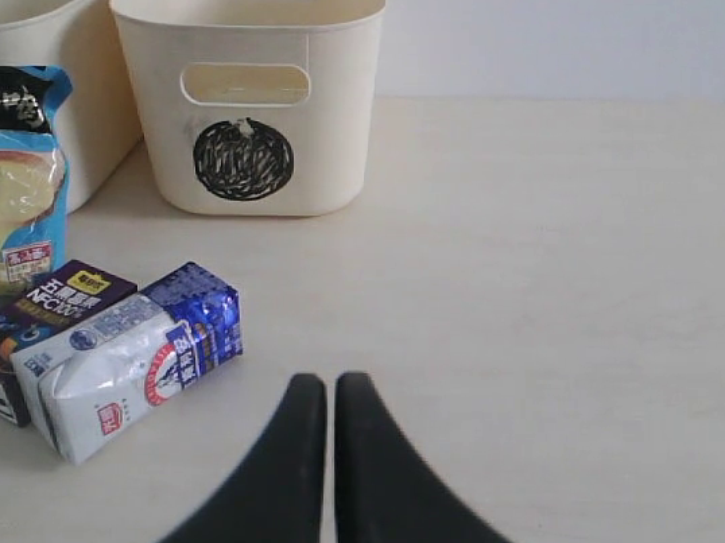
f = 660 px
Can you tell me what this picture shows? A robot gripper's dark fingers reach over a pale tabletop with packaged groceries on the left and cream-coloured bins behind them.
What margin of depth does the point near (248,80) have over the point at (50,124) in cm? 11.9
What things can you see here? Two cream bins, a blue snack-style bag, a dark carton, a blue and white carton, and a pair of dark gripper fingers.
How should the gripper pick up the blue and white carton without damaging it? Grip its sides gently, without squeezing hard.
